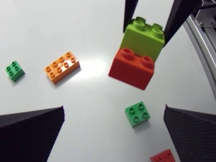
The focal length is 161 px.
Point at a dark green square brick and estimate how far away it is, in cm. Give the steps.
Position in the image: (137, 112)
Opposite edges: (132, 104), (141, 122)
Apparent span = √((141 − 132)² + (122 − 104)²) = 20 px
Actual span ≈ 3.2 cm
Distance = focal length × actual span / apparent span = 161 × 3.2 / 20 = 25.8 cm
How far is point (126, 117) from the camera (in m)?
0.263
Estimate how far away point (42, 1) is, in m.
0.421
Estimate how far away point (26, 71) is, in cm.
30.3
